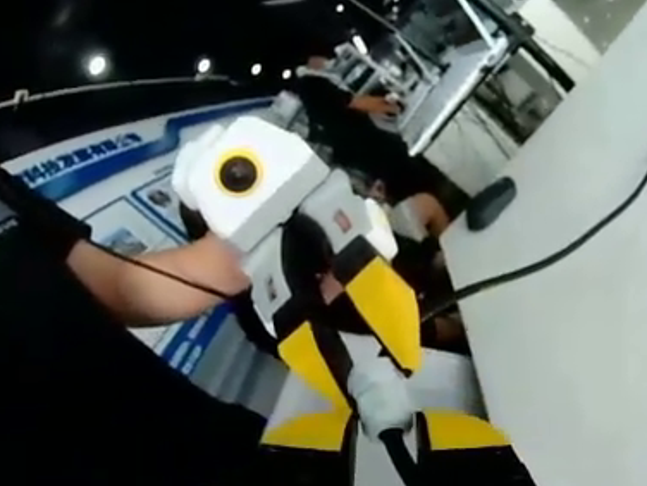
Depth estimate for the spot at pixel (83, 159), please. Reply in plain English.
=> It's 182.0 cm away.
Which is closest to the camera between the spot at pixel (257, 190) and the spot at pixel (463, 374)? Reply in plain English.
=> The spot at pixel (257, 190) is nearer.
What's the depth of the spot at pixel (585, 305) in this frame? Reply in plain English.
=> It's about 25.0 cm away.
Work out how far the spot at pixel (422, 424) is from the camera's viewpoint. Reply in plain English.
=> It's about 9.5 cm away.
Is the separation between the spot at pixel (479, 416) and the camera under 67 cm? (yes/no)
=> yes
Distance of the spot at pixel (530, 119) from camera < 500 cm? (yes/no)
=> yes
